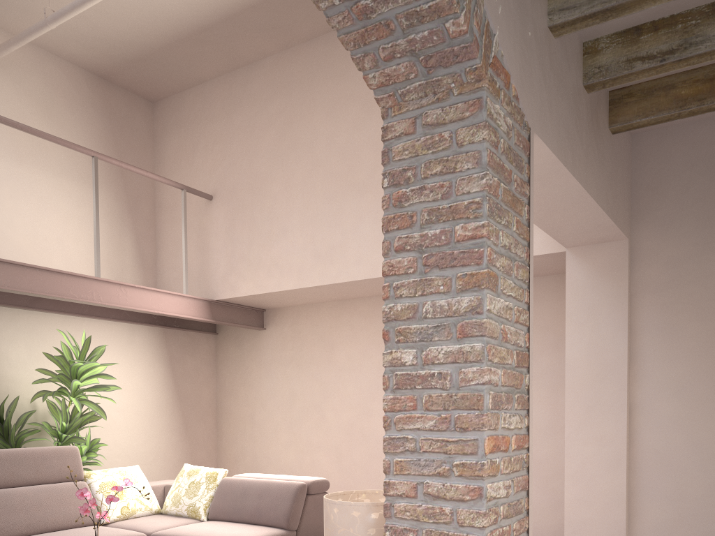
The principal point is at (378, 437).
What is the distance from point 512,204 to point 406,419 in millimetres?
840

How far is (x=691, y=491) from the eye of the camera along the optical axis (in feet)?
12.6

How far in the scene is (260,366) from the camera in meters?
6.57

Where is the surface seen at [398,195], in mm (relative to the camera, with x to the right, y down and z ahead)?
(67, -836, 2193)

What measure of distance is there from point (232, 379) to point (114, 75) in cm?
299

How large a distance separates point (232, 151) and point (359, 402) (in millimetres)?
2551

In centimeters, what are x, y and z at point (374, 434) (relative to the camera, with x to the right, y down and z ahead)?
(-4, -2, 585)

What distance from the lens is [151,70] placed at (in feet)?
18.7

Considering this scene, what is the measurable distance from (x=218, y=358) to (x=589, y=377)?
13.8ft

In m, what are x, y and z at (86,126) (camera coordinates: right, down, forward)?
(-2.63, -2.79, 5.69)

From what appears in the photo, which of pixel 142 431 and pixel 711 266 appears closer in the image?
pixel 711 266

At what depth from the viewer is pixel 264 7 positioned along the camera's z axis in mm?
4809

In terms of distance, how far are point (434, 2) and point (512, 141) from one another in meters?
0.55

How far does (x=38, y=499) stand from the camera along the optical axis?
4.22 meters

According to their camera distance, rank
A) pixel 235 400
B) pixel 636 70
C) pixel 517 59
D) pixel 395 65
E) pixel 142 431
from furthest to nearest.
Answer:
pixel 235 400 > pixel 142 431 > pixel 636 70 > pixel 517 59 > pixel 395 65

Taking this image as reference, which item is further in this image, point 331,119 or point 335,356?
point 335,356

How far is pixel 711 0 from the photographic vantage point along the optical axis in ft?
8.71

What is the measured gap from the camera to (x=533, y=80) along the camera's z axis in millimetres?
2370

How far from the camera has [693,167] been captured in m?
3.78

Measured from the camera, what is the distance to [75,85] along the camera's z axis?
5.60 meters

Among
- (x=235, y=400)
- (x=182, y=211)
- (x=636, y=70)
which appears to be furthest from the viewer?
(x=235, y=400)

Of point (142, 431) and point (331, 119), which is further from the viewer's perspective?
point (142, 431)

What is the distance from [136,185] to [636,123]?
4.71 metres
